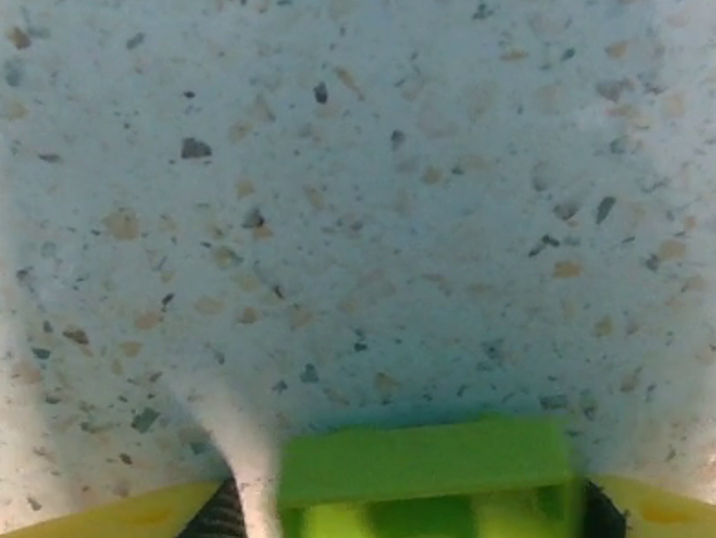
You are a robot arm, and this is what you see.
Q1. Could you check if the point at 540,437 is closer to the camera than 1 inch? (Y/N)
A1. N

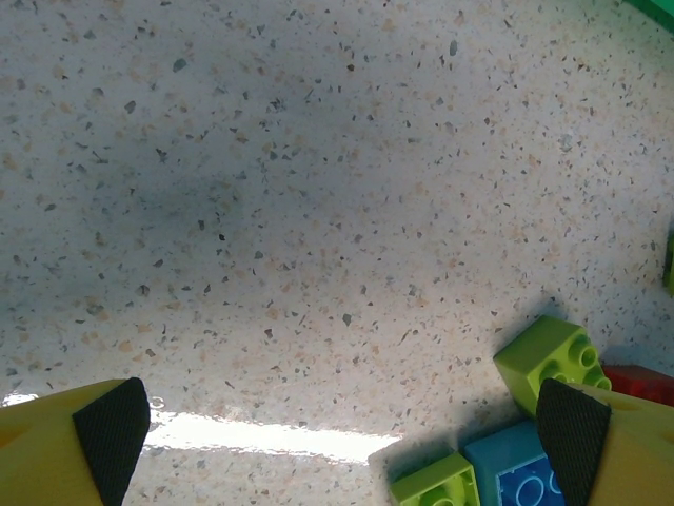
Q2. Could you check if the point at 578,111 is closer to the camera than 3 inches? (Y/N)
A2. N

